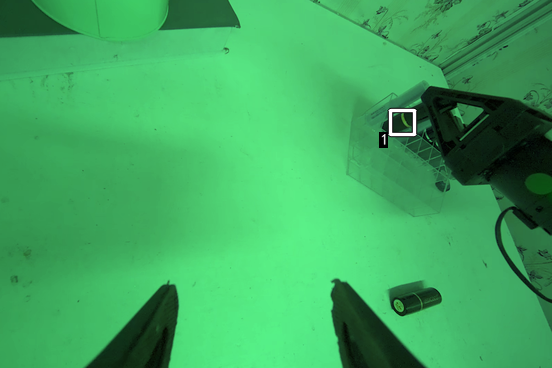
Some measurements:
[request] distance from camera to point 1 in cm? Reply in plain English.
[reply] Somewhere near 29.4 cm.
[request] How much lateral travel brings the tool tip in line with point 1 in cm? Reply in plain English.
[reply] 18.6 cm right.
